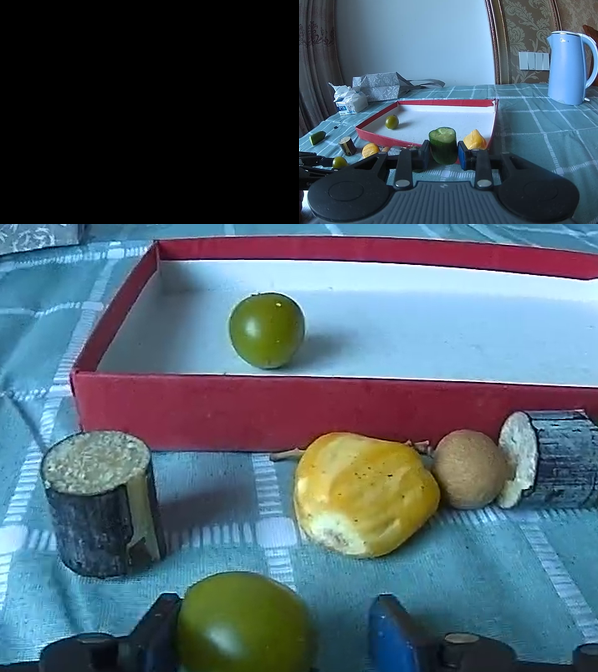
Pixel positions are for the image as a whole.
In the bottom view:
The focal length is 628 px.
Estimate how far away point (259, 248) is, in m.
0.372
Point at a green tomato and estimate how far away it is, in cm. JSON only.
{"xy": [247, 643], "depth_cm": 12.9}
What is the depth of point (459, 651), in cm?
9.8
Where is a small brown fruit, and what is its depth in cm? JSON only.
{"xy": [469, 469], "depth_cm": 20.2}
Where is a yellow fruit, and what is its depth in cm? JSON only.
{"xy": [365, 492], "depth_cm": 18.9}
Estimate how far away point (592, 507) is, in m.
0.213
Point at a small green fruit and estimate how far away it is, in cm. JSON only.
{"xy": [267, 330], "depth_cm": 27.2}
